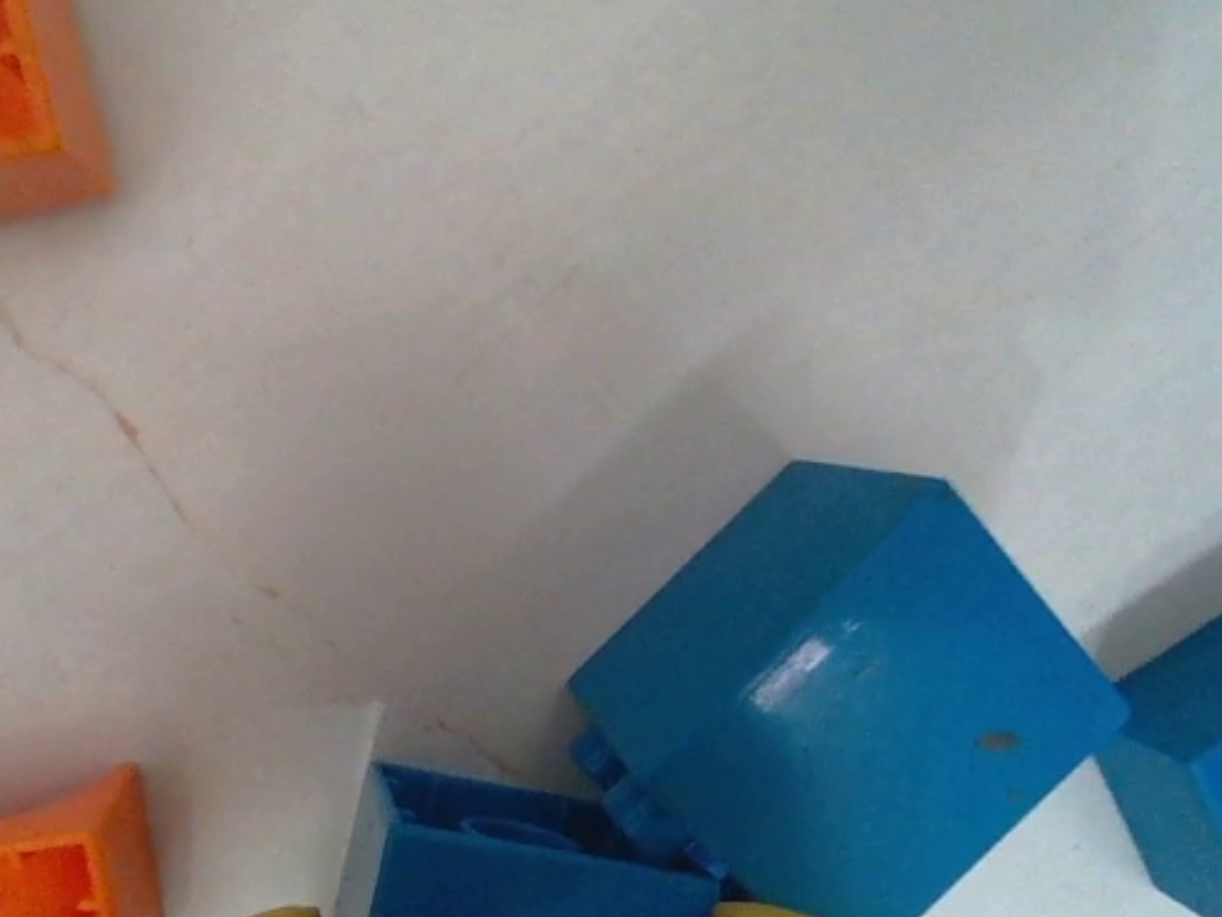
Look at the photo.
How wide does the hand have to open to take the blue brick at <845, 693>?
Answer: 3.8 centimeters
